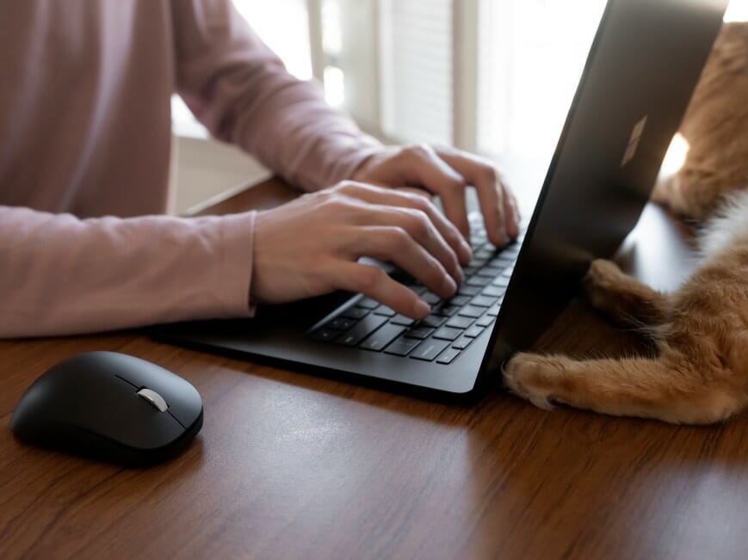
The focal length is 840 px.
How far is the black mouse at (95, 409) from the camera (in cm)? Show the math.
Endpoints: (26, 390), (201, 427)
Physical size ≈ 13.4 cm
Apparent size = sqrt((201 - 26)^2 + (427 - 390)^2) = 179 px
Distance = focal length * physical size / apparent size = 840 * 13.4 / 179 = 62.9 cm
